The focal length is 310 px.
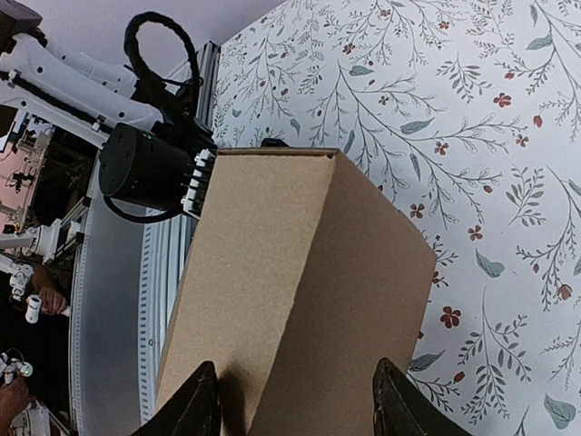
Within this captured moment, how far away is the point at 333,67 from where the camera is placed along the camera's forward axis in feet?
1.179

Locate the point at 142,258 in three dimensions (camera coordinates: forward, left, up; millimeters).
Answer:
(486, 257, -73)

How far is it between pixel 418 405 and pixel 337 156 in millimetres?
80

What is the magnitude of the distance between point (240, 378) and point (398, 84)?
311mm

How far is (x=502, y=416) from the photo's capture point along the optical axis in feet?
0.518

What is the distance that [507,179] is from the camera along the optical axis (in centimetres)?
20.9

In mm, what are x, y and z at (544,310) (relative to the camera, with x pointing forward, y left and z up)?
(167, -184, -69)

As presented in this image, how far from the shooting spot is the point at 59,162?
2886mm

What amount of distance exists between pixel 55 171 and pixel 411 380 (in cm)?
394.6

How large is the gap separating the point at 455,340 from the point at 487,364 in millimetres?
33

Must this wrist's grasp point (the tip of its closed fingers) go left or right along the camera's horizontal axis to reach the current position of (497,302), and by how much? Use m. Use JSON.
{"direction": "right", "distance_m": 0.152}

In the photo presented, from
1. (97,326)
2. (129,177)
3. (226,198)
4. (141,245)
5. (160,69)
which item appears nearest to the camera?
(226,198)

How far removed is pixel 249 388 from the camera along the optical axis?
3.46 inches

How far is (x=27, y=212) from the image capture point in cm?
231.4

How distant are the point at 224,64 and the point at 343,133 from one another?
0.340m

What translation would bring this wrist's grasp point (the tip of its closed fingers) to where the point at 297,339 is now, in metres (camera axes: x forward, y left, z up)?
(0.001, -0.001, 0.013)

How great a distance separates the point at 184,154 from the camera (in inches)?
9.31

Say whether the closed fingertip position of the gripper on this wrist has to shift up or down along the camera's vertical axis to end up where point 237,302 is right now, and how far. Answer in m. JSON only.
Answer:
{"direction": "up", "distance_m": 0.023}

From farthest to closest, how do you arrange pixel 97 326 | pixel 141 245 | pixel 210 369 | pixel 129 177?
1. pixel 97 326
2. pixel 141 245
3. pixel 129 177
4. pixel 210 369

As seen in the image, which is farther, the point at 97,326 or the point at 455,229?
the point at 97,326

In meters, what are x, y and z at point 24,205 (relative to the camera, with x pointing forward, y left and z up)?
(2.415, 2.824, 0.108)

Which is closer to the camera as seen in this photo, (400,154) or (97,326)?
(400,154)

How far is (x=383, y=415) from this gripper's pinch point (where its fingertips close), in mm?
32

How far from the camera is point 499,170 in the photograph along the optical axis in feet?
0.707

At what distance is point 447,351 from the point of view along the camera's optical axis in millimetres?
201

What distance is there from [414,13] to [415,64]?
0.093 meters
